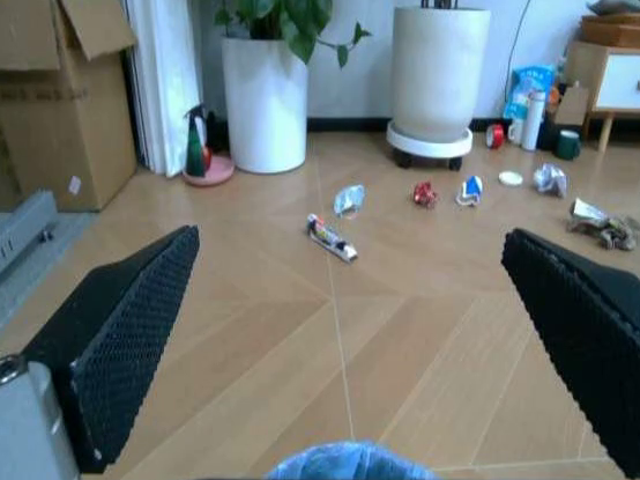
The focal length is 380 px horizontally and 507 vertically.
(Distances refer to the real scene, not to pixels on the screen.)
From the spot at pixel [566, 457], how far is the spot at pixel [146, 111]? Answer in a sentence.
They're about 5.1 ft apart.
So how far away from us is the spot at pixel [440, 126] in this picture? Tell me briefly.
5.2 ft, roughly.
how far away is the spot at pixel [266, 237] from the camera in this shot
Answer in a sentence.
That's 4.0 ft.
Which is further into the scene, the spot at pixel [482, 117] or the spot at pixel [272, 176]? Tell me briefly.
The spot at pixel [482, 117], I'd say.
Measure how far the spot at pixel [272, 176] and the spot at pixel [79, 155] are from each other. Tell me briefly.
Just about 2.3 ft.
